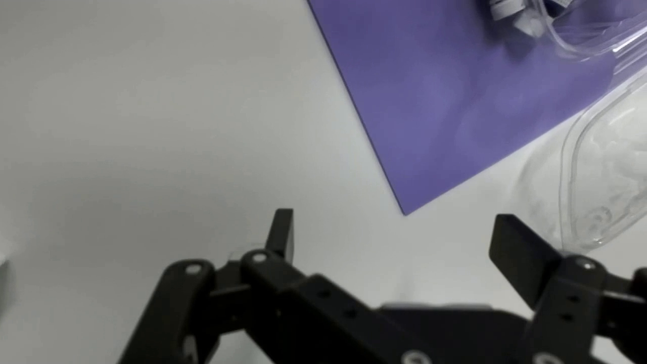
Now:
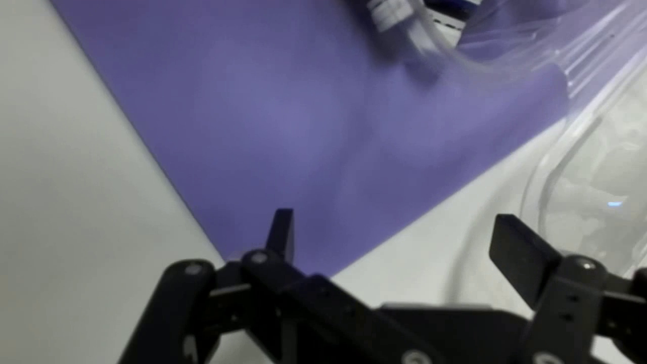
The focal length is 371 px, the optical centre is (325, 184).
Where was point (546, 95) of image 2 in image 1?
[600, 74]
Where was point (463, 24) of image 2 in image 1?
[552, 19]
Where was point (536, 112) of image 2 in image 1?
[591, 86]
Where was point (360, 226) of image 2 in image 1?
[463, 155]
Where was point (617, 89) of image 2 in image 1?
out of view
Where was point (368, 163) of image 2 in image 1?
[474, 112]
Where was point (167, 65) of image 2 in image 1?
[362, 36]
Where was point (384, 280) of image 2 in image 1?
[474, 195]
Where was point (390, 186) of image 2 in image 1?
[487, 130]
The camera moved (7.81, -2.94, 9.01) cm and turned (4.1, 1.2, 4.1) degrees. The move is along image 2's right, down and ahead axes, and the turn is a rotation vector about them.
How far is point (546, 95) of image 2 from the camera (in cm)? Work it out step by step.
Same point in image 1: (600, 74)
Lens distortion: small
Corrected for the turn = (600, 74) rotated by (-4.1, -1.2, -4.1) degrees = (576, 85)
Shift in x = 576 - 546 = 30 px
Pixels from centre = 576 - 325 = 251 px
Depth = (focal length * move right - pixels from centre * move ahead) / shift = (371 * 7.81 - 251 * 9.01) / 30 = (2897.51 - 2261.51) / 30 = 636 / 30 = 21.2 cm
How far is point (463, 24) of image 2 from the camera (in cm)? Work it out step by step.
Same point in image 1: (552, 19)
Lens distortion: small
Corrected for the turn = (552, 19) rotated by (-4.1, -1.2, -4.1) degrees = (524, 37)
Shift in x = 524 - 463 = 61 px
Pixels from centre = 524 - 325 = 199 px
Depth = (focal length * move right - pixels from centre * move ahead) / shift = (371 * 7.81 - 199 * 9.01) / 61 = (2897.51 - 1792.99) / 61 = 1104.52 / 61 = 18.1 cm
